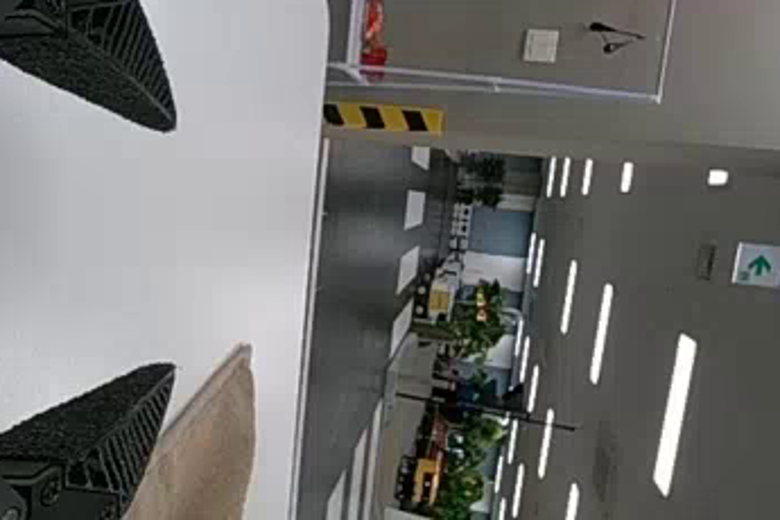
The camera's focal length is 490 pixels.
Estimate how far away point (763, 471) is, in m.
2.685
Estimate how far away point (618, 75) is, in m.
1.901
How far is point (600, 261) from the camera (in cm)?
679.2
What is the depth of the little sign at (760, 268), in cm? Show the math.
Actual size ≈ 22.3 cm
Opposite edges: (758, 286), (763, 246)
Size in the image = sqrt((763 - 758)^2 + (286 - 246)^2) = 40 px
Distance from the camera = focal length * actual size / size in the image = 490 * 22.3 / 40 = 273.2 cm
